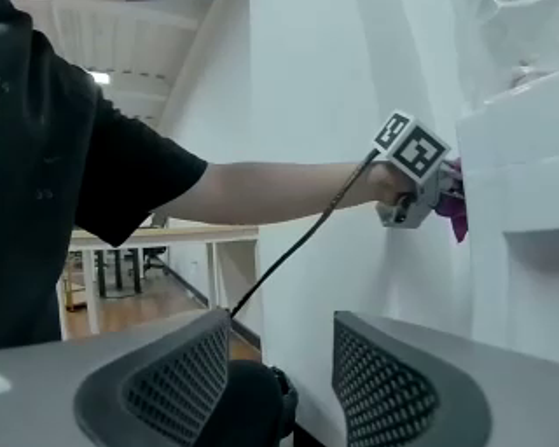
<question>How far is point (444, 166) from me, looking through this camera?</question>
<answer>29.9 cm</answer>
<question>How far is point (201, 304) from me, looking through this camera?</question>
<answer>243.9 cm</answer>
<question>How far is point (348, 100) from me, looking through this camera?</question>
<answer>52.0 cm</answer>
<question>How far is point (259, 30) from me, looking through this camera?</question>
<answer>84.3 cm</answer>
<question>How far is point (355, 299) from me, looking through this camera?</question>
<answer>54.9 cm</answer>
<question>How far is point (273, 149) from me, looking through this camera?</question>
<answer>79.1 cm</answer>
